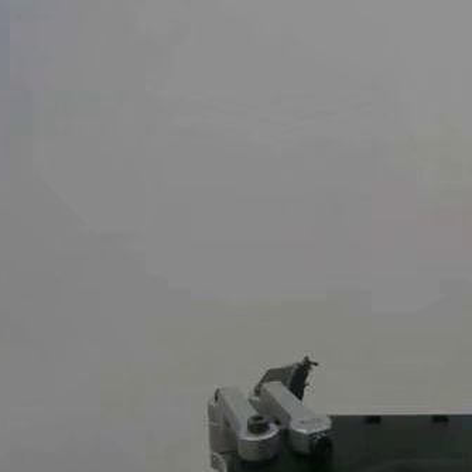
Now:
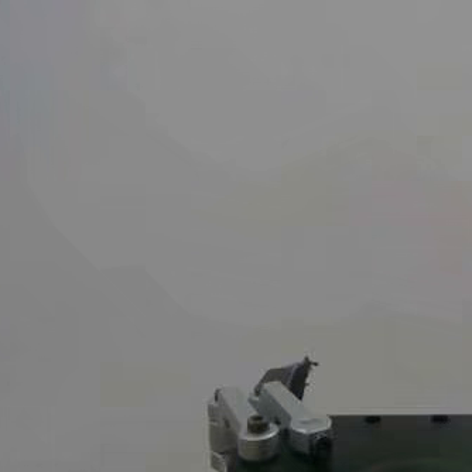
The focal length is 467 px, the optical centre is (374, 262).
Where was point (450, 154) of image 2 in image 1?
[433, 133]
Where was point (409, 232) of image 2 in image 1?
[389, 211]
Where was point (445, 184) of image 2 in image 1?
[428, 163]
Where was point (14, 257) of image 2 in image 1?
out of view
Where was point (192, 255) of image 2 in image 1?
[169, 226]
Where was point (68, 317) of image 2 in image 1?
[39, 285]
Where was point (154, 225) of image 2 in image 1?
[130, 194]
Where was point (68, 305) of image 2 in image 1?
[39, 274]
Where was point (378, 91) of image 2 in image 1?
[363, 66]
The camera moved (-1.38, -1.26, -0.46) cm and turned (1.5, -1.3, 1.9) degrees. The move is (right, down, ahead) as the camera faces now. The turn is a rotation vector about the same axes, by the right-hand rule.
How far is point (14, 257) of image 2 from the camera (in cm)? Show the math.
In image 1: out of view, so can't triangulate
Depth ≈ 62.3 cm
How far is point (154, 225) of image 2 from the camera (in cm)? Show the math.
In image 1: (130, 194)
Lens distortion: small
With the camera's turn undone = (130, 194) rotated by (-1.5, 1.3, -1.9) degrees = (142, 215)
Disparity in x = 142 − 154 = -12 px
Pixels from centre = 142 − 374 = -232 px
Depth = (focal length × move right − pixels from centre × move ahead) ÷ disparity = (467 × (-1.38) − (-232) × (-0.46)) ÷ (-12) = (-644.46 − 106.72) ÷ (-12) = -751.18 ÷ (-12) = 62.6 cm
